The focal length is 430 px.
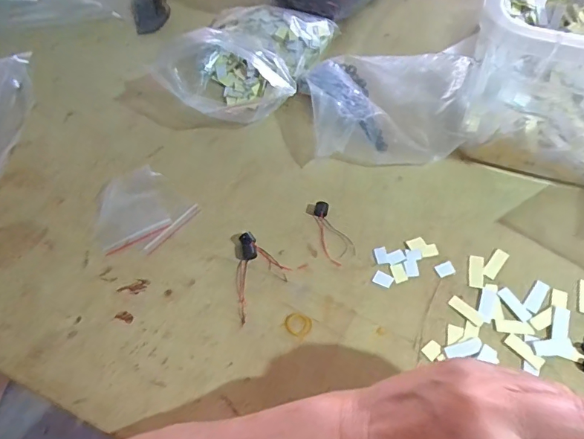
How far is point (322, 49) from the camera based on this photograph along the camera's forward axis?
0.48m

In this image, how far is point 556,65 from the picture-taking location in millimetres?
434

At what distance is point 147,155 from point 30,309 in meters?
0.17

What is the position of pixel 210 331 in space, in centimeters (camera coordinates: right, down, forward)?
(-6.2, 8.6, 32.8)

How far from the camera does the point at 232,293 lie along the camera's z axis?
346mm

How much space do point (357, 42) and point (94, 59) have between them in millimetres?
309

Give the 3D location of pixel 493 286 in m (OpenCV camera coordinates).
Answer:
(0.160, 0.053, 0.339)

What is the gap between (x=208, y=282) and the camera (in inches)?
13.85

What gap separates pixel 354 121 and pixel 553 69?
224mm

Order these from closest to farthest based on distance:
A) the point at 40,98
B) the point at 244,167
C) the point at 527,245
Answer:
the point at 527,245, the point at 244,167, the point at 40,98

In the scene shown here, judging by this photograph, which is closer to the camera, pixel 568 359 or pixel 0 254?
pixel 568 359

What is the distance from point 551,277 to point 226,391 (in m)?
0.27

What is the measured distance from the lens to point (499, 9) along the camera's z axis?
29.3 centimetres

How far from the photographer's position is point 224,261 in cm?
36.1

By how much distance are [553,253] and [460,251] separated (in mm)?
76

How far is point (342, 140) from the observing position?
0.39 meters

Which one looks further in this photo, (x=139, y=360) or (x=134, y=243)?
(x=134, y=243)

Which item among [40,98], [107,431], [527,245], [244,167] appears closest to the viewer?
[107,431]

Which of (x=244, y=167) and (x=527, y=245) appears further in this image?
(x=244, y=167)

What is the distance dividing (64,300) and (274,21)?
1.136 feet

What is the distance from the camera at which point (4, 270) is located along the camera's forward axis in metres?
0.36

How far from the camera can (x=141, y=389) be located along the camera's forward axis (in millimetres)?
305

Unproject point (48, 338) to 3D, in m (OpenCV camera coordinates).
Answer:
(-0.188, 0.092, 0.331)
